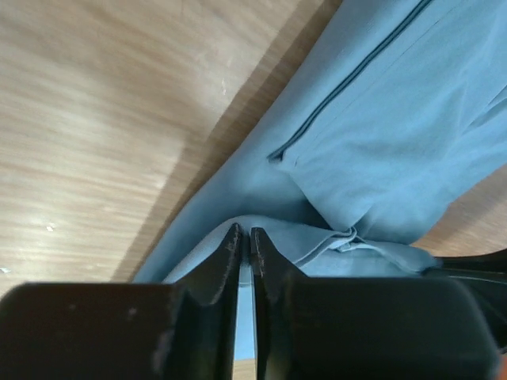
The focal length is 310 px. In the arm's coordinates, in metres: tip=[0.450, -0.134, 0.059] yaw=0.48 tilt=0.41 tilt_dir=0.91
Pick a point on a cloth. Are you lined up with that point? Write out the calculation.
Cloth: at (386, 126)
Going straight down, the gripper lands at: (225, 187)
Error right in the image ≈ 0.099 m
Error up in the image ≈ 0.023 m
Image right, in the arm's axes = (cos(yaw), sin(yaw)) = (cos(0.48), sin(0.48)) = (0.887, 0.462)
Image up, in the arm's axes = (-sin(yaw), cos(yaw)) = (-0.462, 0.887)
Move = error right × image right + error up × image up = 0.099 × (0.887, 0.462) + 0.023 × (-0.462, 0.887) = (0.077, 0.066) m
Goal = tip + move = (0.450, -0.134) + (0.077, 0.066) = (0.527, -0.068) m
Length of the move = √(0.077² + 0.066²) = 0.101 m
Lined up (within 0.02 m)? 0.101 ≥ 0.02, so no
